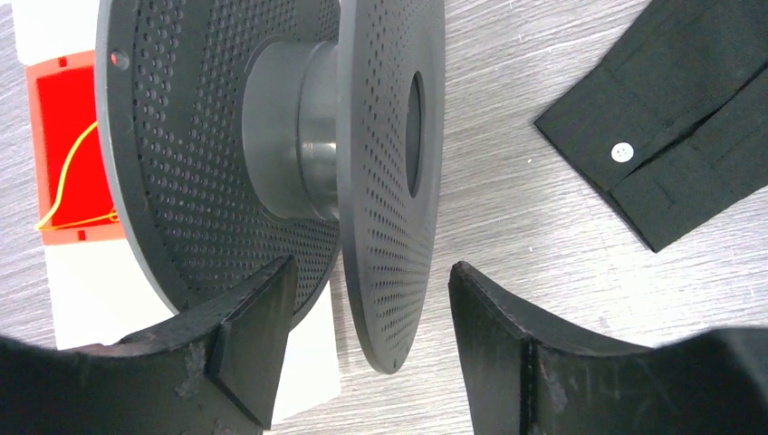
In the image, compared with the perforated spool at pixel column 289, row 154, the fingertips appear lower.
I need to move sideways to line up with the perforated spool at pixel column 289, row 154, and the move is 30 mm left.
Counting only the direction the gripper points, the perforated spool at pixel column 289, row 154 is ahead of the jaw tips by 29 mm.
